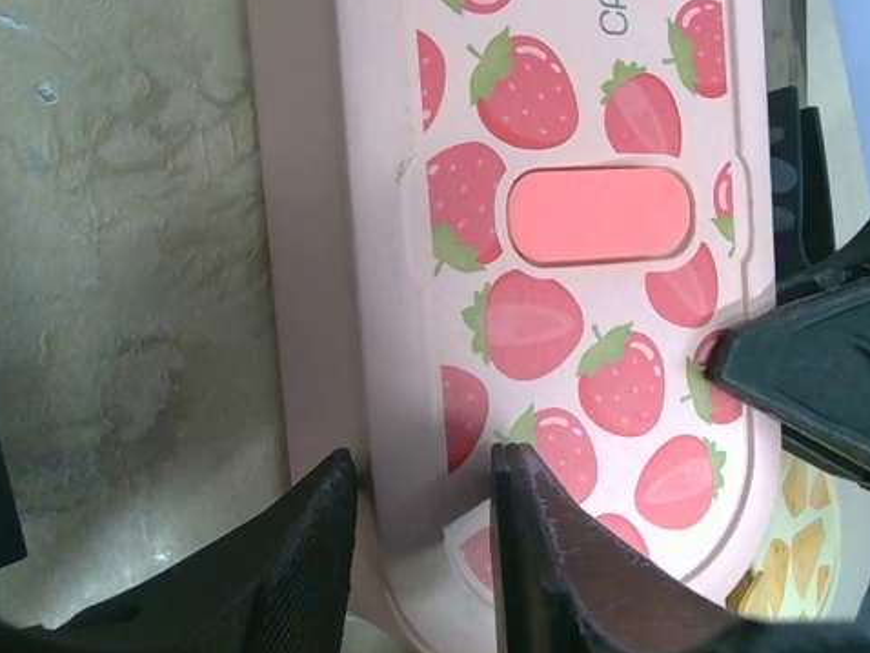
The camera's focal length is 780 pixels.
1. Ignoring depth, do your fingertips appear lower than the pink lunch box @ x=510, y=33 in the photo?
Yes.
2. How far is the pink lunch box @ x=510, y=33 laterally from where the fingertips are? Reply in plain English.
The lateral move that lines the hand up with the pink lunch box is 0.6 in to the right.
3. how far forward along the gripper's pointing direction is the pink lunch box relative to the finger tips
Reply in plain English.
Along the gripper's pointing direction, the pink lunch box lies ahead of the fingertips by 2.5 in.
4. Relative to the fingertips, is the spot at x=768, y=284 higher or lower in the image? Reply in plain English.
In the image, the spot at x=768, y=284 appears higher than the fingertips.
